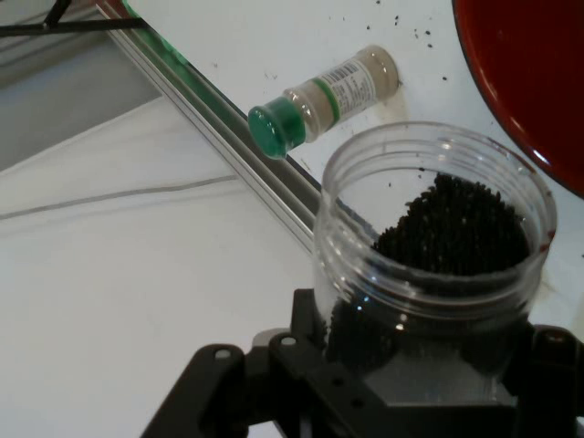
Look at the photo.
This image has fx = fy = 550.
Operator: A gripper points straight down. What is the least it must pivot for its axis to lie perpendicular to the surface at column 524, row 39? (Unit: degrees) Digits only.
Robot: 74
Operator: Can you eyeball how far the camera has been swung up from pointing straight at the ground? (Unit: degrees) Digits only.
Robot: 73
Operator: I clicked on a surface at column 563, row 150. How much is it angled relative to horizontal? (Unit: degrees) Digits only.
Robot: 82
